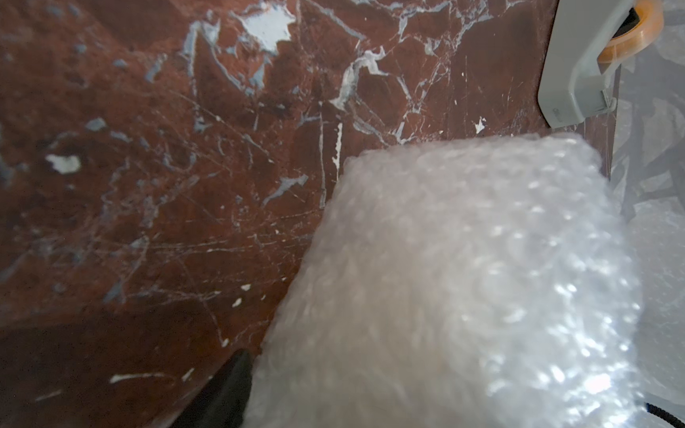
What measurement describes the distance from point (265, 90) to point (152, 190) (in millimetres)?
51

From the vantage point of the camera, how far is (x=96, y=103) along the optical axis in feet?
0.24

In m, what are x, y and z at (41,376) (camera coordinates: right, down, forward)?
(-0.084, 0.042, 0.071)

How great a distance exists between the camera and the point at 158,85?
8.0cm

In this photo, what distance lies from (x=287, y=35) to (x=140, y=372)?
12.4 cm

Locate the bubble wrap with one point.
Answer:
(470, 296)

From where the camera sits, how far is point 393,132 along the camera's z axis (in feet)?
0.47

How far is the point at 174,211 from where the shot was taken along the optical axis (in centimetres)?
8.6

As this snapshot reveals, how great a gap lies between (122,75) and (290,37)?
0.194 ft

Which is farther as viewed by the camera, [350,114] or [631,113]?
[631,113]

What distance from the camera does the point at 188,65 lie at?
0.09m

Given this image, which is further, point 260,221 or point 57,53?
point 260,221

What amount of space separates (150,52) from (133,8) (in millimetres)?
11

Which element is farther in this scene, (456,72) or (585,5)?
(585,5)

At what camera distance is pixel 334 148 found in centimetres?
12.2

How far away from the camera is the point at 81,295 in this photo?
0.07 meters

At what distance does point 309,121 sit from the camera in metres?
0.11

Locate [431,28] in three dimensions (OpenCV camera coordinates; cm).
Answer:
(5.1, -10.0, 15.3)
